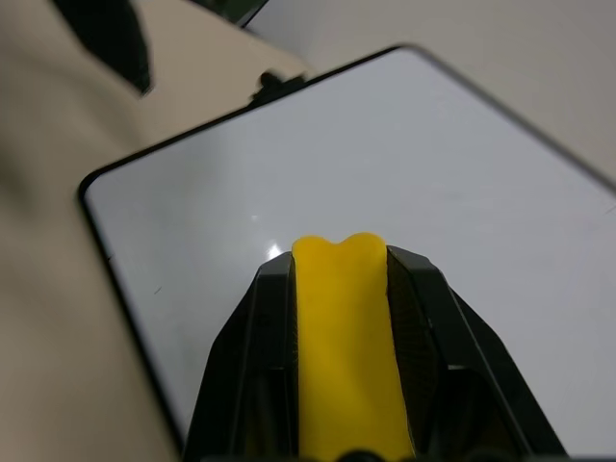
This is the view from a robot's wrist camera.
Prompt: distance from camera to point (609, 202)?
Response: 6.4 inches

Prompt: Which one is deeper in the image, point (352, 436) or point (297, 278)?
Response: Point (297, 278)

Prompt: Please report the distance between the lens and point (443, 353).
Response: 2.4 inches

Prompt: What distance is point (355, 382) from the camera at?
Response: 3.2 inches

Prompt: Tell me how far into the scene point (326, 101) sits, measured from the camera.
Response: 7.8 inches

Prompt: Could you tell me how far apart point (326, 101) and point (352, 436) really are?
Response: 6.5 inches

